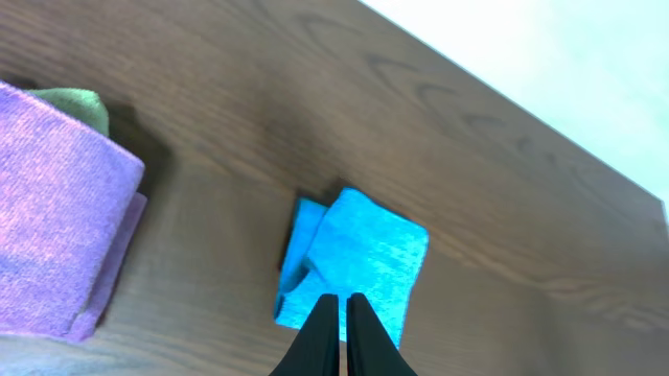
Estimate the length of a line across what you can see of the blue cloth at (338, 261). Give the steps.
Physical size ≈ 13.8 cm
Edges: (288, 249), (413, 280)
Size in the image = √((413 - 288)² + (280 - 249)²) = 129 px
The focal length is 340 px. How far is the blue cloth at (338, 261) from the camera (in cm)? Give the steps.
Distance from the camera = focal length · physical size / size in the image = 340 · 13.8 / 129 = 36.4 cm
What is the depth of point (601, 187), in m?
0.718
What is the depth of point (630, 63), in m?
0.559
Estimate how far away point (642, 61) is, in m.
0.554
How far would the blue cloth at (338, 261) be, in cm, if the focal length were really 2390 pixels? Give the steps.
Distance from the camera = focal length · physical size / size in the image = 2390 · 13.8 / 129 = 255.7 cm
